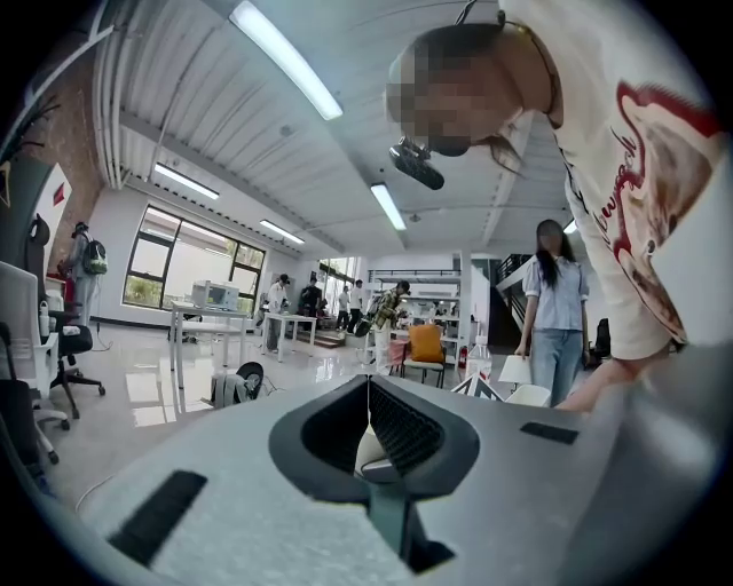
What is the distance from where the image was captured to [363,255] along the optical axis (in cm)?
475.2

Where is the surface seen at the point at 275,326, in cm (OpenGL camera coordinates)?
(-181.9, -66.5, -315.3)

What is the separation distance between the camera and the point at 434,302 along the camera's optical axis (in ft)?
12.285

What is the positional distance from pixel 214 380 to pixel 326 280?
13.888 ft

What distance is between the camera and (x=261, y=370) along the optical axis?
141.3cm

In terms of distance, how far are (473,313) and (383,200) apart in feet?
16.825

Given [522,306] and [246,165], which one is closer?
[246,165]

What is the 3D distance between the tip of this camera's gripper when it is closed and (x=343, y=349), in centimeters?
446.4

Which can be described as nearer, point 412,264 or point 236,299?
point 236,299

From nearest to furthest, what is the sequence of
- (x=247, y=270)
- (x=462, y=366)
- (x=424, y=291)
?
1. (x=462, y=366)
2. (x=424, y=291)
3. (x=247, y=270)

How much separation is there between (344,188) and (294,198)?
3.434ft

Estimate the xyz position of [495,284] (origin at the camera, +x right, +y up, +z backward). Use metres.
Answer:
(5.436, 0.373, -6.415)

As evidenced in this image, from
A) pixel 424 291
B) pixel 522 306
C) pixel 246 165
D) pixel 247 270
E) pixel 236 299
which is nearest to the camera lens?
pixel 236 299

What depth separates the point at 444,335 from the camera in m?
3.467

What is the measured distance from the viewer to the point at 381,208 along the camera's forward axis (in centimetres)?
315.8

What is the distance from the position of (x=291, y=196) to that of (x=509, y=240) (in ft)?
16.008

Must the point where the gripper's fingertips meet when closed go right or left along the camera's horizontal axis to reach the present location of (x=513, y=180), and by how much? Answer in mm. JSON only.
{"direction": "right", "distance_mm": 1858}

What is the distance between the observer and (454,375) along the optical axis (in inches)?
105.91

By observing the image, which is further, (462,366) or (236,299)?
(462,366)

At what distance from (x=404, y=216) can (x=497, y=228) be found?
2047 mm

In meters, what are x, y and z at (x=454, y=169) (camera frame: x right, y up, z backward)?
(1.184, 1.694, -1.937)

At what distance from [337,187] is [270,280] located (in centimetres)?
343.1

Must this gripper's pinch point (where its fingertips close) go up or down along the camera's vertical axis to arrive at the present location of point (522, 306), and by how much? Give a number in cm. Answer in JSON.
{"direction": "down", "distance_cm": 45.2}

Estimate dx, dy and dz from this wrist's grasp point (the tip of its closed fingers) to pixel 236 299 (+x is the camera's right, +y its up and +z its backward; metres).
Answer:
(-1.473, -0.016, -1.558)

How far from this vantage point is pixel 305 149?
1837 mm

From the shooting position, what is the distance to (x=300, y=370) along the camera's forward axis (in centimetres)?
243.0

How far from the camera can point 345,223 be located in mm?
3828
